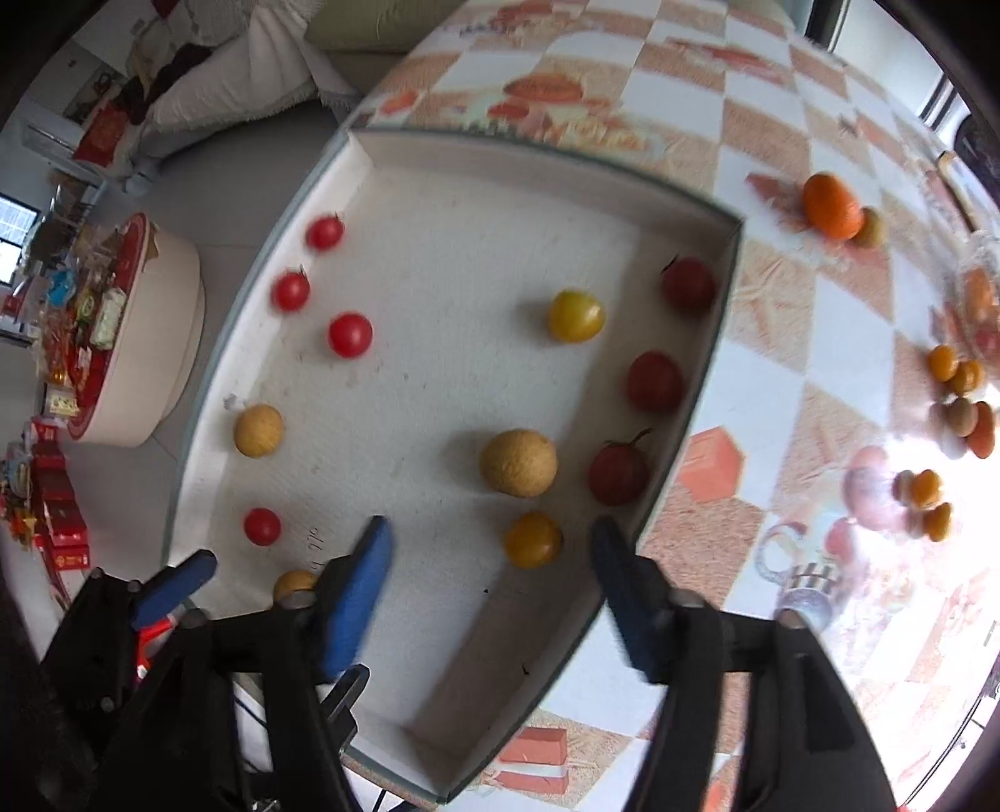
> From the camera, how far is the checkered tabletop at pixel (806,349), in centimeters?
about 13.5 cm
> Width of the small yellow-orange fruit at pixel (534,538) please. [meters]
about 0.023 m
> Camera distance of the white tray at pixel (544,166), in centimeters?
about 14.7 cm
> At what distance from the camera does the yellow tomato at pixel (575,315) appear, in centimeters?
about 13.9 cm
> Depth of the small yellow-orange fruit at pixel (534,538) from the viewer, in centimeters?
about 14.1 cm
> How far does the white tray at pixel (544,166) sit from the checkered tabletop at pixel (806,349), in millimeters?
about 151 mm
